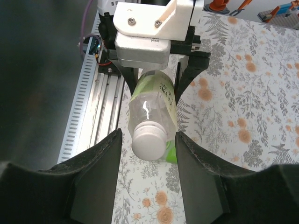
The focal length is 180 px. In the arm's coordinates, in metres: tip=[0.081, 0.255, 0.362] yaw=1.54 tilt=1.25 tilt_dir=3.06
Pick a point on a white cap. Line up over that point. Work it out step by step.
White cap: at (148, 139)
Where the gripper would land: (148, 134)
Gap right in the image: about 0.001 m
Gap up in the image: about -0.003 m
Image right, in the arm's axes = (cos(yaw), sin(yaw)) = (cos(1.54), sin(1.54)) = (0.031, 1.000)
Image up, in the arm's axes = (-sin(yaw), cos(yaw)) = (-1.000, 0.031)
Move = gap right * image right + gap up * image up = 0.001 * (0.031, 1.000) + (-0.003) * (-1.000, 0.031) = (0.003, 0.001) m
Target = tip + move = (0.081, 0.255) + (0.003, 0.001) = (0.084, 0.256) m
Distance to move = sqrt(0.003^2 + 0.001^2) = 0.003 m
Lined up already (within 0.02 m)? 0.003 < 0.02, so yes
